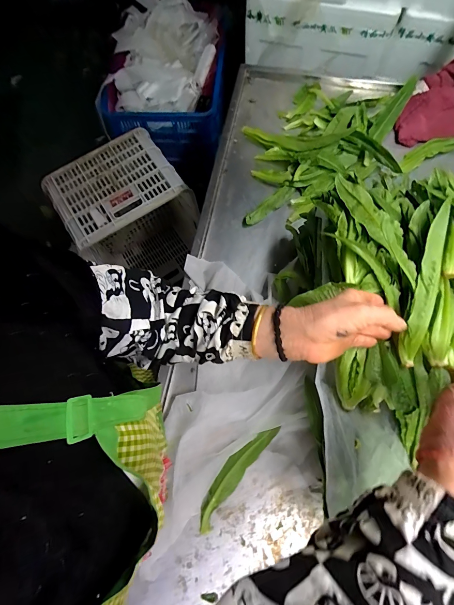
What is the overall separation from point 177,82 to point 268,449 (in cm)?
124.0

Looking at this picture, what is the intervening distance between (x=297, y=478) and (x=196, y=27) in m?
1.555

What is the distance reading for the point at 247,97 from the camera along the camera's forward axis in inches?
28.57

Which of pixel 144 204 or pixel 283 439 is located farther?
pixel 144 204

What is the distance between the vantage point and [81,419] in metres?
0.210

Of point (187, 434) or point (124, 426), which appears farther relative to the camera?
point (187, 434)

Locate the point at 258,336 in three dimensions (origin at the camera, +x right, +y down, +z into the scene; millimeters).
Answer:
(35, 38, 325)

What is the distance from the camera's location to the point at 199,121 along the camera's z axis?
1038 mm

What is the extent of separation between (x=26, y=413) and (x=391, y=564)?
27.7 cm

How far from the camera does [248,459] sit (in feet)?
1.612

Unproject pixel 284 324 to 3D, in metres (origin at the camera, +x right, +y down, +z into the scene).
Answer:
(0.062, 0.023, 0.308)

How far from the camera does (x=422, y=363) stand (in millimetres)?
362

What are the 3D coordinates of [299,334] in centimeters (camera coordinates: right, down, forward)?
(7.5, 3.3, 29.8)

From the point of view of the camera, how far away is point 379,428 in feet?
1.306

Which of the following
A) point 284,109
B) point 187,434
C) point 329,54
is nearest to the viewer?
point 187,434

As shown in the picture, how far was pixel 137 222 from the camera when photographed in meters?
1.384

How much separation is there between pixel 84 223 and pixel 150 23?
2.837ft

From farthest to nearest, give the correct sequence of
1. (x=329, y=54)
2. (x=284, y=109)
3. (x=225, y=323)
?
1. (x=329, y=54)
2. (x=284, y=109)
3. (x=225, y=323)

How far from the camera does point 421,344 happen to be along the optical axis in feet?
1.168

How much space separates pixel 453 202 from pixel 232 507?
0.561 m

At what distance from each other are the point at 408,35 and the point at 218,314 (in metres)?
1.047

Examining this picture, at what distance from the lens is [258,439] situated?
0.498m

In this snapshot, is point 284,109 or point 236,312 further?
point 284,109
